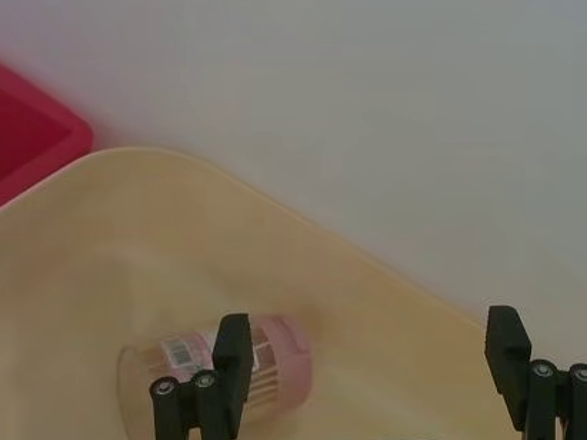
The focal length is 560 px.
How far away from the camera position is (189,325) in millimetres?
295

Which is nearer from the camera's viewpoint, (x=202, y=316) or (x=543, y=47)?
(x=543, y=47)

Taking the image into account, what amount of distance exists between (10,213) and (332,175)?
137 millimetres

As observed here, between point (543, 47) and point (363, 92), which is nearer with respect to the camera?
point (543, 47)

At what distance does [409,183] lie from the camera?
0.257m

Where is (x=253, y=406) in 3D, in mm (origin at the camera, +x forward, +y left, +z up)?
(259, 18, -85)

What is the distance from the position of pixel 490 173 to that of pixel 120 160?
0.569 feet

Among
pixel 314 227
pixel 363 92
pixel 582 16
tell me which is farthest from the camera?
pixel 314 227

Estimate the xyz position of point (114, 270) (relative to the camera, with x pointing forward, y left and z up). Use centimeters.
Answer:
(29.6, 9.0, -2.6)

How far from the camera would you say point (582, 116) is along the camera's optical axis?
0.687ft

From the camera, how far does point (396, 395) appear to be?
304 millimetres

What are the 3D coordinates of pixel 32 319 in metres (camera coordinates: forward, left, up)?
(0.266, 0.118, -0.045)

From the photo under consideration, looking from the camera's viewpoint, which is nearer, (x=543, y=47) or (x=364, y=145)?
(x=543, y=47)

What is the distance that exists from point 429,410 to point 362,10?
8.25 inches

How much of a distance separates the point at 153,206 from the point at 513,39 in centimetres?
18.9

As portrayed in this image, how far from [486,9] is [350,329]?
0.171 m

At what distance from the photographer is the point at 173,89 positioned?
0.933ft

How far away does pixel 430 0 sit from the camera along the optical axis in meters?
0.211

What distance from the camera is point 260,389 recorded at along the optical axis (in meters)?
0.256

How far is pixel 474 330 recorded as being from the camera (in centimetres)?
27.2

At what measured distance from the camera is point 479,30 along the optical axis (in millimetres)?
209

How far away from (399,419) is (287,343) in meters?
0.086

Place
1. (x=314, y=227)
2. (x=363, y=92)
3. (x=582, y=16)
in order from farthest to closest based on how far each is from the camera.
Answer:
(x=314, y=227)
(x=363, y=92)
(x=582, y=16)
